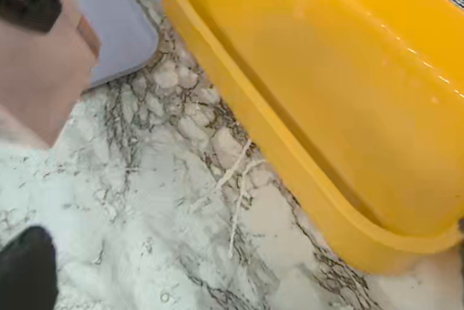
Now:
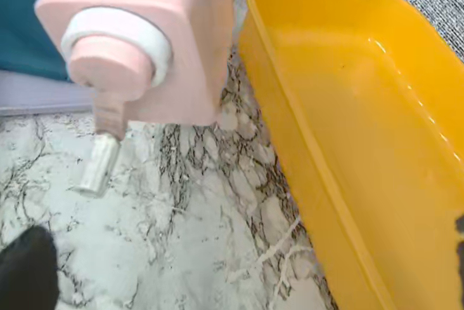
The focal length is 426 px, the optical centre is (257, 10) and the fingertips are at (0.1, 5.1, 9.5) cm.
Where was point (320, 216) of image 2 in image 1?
[267, 137]
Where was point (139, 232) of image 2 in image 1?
[97, 200]
